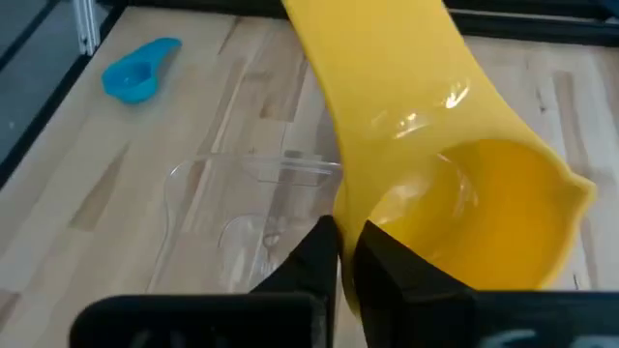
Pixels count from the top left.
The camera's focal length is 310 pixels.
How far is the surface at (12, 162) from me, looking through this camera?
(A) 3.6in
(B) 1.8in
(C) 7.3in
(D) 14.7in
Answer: D
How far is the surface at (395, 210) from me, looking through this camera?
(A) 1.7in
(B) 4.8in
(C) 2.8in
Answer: B
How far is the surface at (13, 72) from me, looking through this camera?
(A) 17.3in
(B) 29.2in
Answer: A
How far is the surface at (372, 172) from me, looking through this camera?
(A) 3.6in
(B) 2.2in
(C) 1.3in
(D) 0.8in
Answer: A
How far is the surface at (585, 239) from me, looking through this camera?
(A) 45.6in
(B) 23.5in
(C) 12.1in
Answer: C
